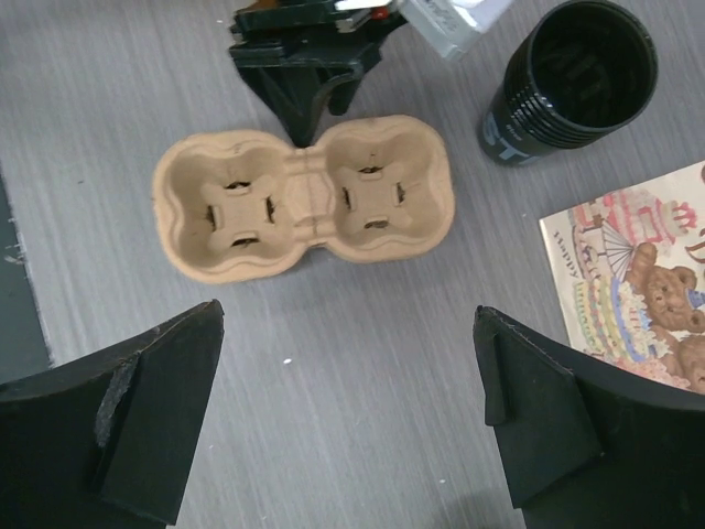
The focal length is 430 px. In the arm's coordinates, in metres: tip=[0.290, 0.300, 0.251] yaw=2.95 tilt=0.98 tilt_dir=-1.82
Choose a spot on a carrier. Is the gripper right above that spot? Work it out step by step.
Carrier: pixel (303, 198)
Where the gripper would land: (326, 311)
Error right in the picture ≈ -0.020 m
Error up in the picture ≈ 0.081 m
Picture right, in the arm's axes = (cos(yaw), sin(yaw)) = (cos(2.95), sin(2.95)) = (-0.982, 0.190)
Picture up, in the arm's axes = (-sin(yaw), cos(yaw)) = (-0.190, -0.982)
Move = error right * picture right + error up * picture up = -0.020 * (-0.982, 0.190) + 0.081 * (-0.190, -0.982) = (0.004, -0.083) m
Target = tip + move = (0.290, 0.300) + (0.004, -0.083) = (0.294, 0.217) m
Distance to move = sqrt(0.004^2 + (-0.083)^2) = 0.083 m
Lined up (within 0.02 m)? 0.083 >= 0.02, so no
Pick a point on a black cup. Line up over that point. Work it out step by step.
Black cup: pixel (567, 77)
Where the gripper would land: (326, 311)
Error right in the picture ≈ 0.188 m
Error up in the picture ≈ 0.188 m
Picture right, in the arm's axes = (cos(yaw), sin(yaw)) = (cos(2.95), sin(2.95)) = (-0.982, 0.190)
Picture up, in the arm's axes = (-sin(yaw), cos(yaw)) = (-0.190, -0.982)
Move = error right * picture right + error up * picture up = 0.188 * (-0.982, 0.190) + 0.188 * (-0.190, -0.982) = (-0.220, -0.149) m
Target = tip + move = (0.290, 0.300) + (-0.220, -0.149) = (0.070, 0.151) m
Distance to move = sqrt((-0.220)^2 + (-0.149)^2) = 0.266 m
Lined up already (within 0.02 m)? 0.266 >= 0.02, so no
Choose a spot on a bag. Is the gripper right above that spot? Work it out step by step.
Bag: pixel (639, 277)
Where the gripper would land: (326, 311)
Error right in the picture ≈ 0.212 m
Error up in the picture ≈ 0.026 m
Picture right, in the arm's axes = (cos(yaw), sin(yaw)) = (cos(2.95), sin(2.95)) = (-0.982, 0.190)
Picture up, in the arm's axes = (-sin(yaw), cos(yaw)) = (-0.190, -0.982)
Move = error right * picture right + error up * picture up = 0.212 * (-0.982, 0.190) + 0.026 * (-0.190, -0.982) = (-0.213, 0.015) m
Target = tip + move = (0.290, 0.300) + (-0.213, 0.015) = (0.077, 0.315) m
Distance to move = sqrt((-0.213)^2 + 0.015^2) = 0.214 m
Lined up (within 0.02 m)? 0.214 >= 0.02, so no
